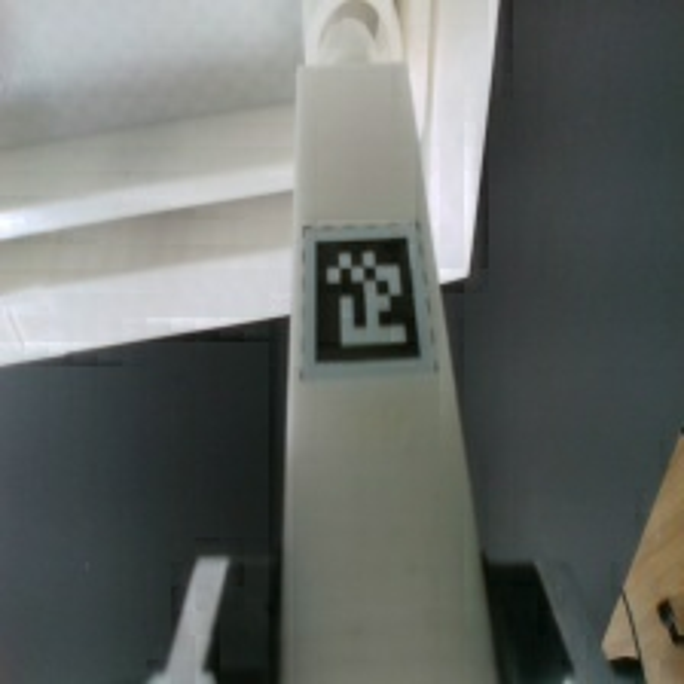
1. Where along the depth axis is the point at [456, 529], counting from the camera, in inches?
I'd say 3.0 inches.
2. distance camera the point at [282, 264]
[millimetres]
Maybe 196 millimetres.
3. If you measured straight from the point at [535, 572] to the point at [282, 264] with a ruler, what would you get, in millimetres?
It comes to 136 millimetres.
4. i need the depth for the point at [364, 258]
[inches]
It's 3.8 inches away.
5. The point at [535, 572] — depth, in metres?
Around 0.078 metres.
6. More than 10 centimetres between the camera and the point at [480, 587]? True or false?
False
